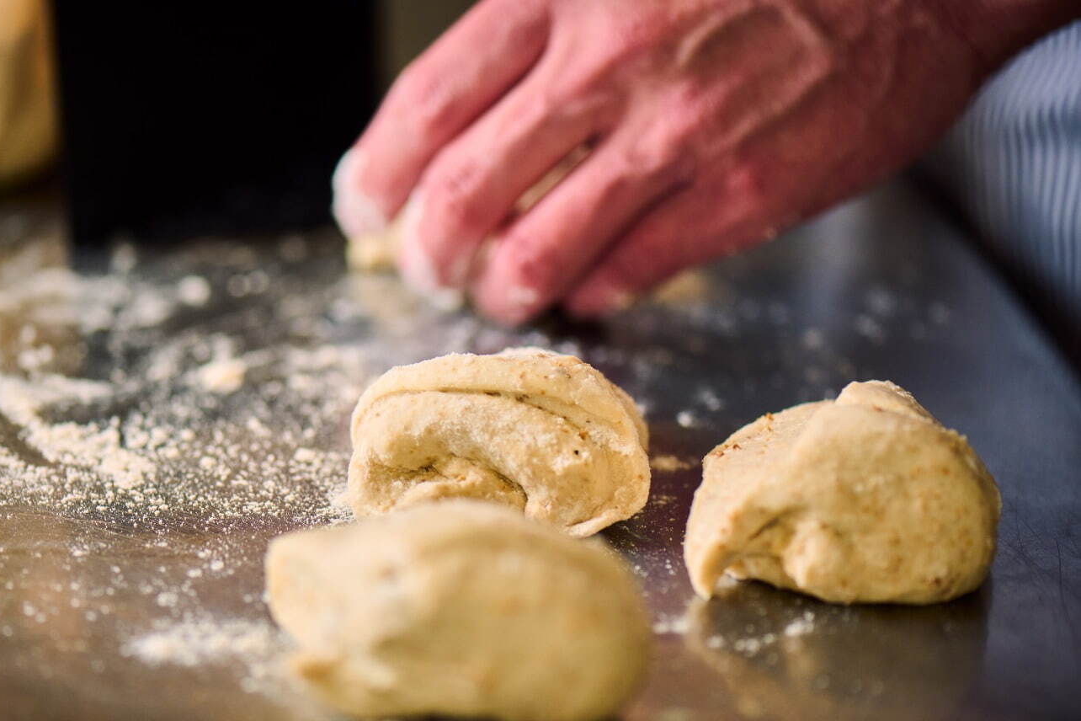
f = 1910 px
What's the camera depth reading for the ball of dough at pixel (462, 616), in millimetres? 467 mm
How big is the ball of dough at pixel (462, 616) along its longest side, in millimetres? 95 mm
